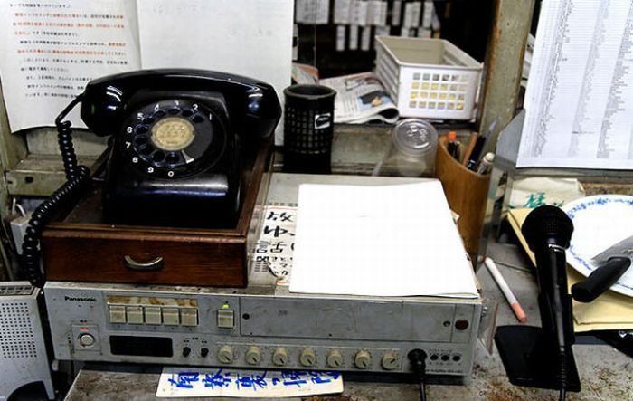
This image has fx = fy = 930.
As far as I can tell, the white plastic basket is 123cm from the camera.
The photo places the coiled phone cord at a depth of 96cm.
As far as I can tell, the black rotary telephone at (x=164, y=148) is 97cm from the camera.
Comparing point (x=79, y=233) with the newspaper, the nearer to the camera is point (x=79, y=233).
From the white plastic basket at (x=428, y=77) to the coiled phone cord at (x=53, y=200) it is 52cm.
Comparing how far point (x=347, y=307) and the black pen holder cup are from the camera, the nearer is point (x=347, y=307).
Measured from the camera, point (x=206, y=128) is 99cm away.
